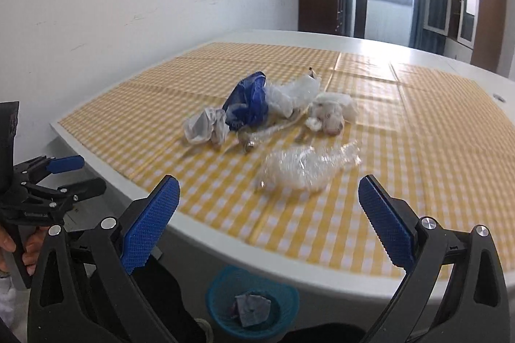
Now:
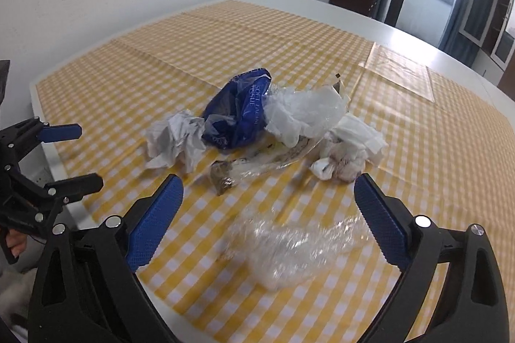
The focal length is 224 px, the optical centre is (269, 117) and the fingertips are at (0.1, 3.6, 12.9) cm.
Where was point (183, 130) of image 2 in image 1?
[212, 117]
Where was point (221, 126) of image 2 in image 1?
[238, 112]
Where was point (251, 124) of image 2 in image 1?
[259, 106]
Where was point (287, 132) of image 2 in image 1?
[284, 105]
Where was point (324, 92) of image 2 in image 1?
[303, 80]
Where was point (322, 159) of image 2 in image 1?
[311, 117]
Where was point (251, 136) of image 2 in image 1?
[260, 117]
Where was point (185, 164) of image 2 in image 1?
[217, 140]
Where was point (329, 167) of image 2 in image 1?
[318, 123]
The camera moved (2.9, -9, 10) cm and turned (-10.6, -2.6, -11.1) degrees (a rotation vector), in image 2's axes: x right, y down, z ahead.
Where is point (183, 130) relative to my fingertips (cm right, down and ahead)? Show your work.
Same point in image 1: (212, 117)
Lens distortion: small
Corrected for the turn = (212, 117) rotated by (10.6, 2.6, 11.1) degrees = (227, 65)
Shift in y = 65 - 130 = -65 px
Pixels from centre = 65 - 117 = -52 px
Depth = (focal length * move down - pixels from centre * move ahead) / shift = (224 * (-9) - (-52) * 10) / (-65) = (-2016 - (-520)) / (-65) = -1496 / (-65) = 23.0 cm
Right of the camera: about -9.4 cm
Down from the camera: about 1.5 cm
From the fingertips = (right, down, depth) - fingertips = (-9.4, 1.5, 23.0) - (0.1, 3.6, 12.9) = (-9.5, -2.1, 10.1) cm
Would closing now pinch that exact spot? no
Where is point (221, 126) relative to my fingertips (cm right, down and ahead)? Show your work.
Same point in image 1: (238, 112)
Lens distortion: small
Corrected for the turn = (238, 112) rotated by (10.6, 2.6, 11.1) degrees = (253, 65)
Shift in y = 65 - 126 = -61 px
Pixels from centre = 65 - 117 = -52 px
Depth = (focal length * move down - pixels from centre * move ahead) / shift = (224 * (-9) - (-52) * 10) / (-61) = (-2016 - (-520)) / (-61) = -1496 / (-61) = 24.5 cm
Right of the camera = (x - centre x) * depth / focal length = (221 - 269) * 24.5 / 224 = -5.2 cm
Down from the camera = (y - centre y) * depth / focal length = (126 - 117) * 24.5 / 224 = 1.0 cm
From the fingertips = (right, down, depth) - fingertips = (-5.2, 1.0, 24.5) - (0.1, 3.6, 12.9) = (-5.3, -2.6, 11.6) cm
Would closing now pinch that exact spot? no
